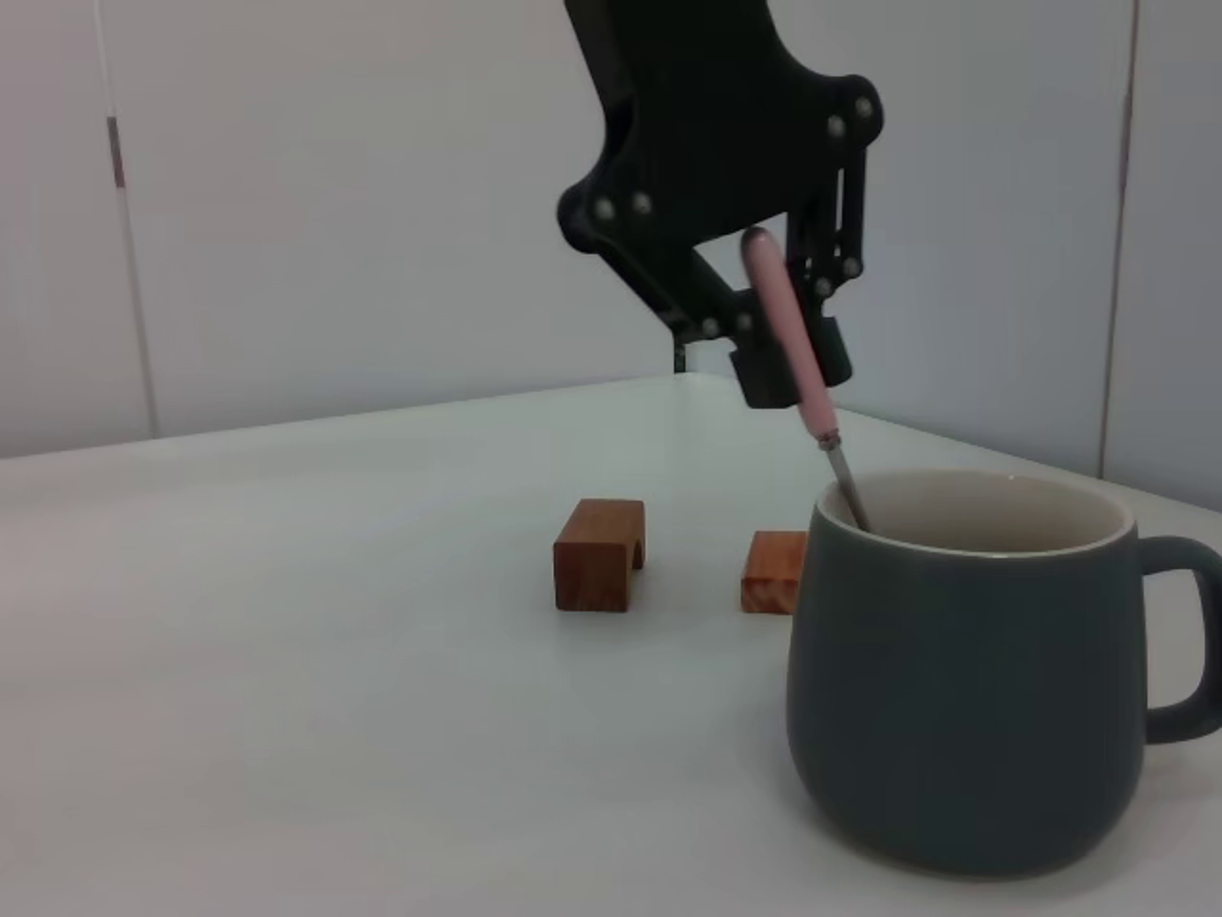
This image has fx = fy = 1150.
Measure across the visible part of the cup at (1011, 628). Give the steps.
Actual size ≈ 10.8 cm
Edge pixels: (987, 875), (1026, 477)
Size in the image = √((1026 - 987)² + (875 - 477)²) = 400 px
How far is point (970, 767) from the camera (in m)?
0.273
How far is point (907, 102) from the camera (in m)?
0.702
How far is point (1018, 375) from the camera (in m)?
0.669
